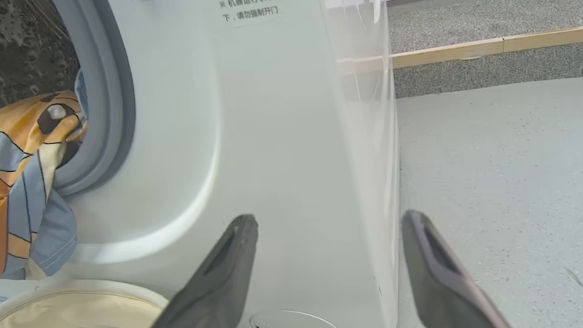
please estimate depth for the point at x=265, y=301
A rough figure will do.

Approx. 15 inches.

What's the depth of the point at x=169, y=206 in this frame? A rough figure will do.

Approx. 13 inches.

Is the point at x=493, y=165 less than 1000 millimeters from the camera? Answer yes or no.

Yes.

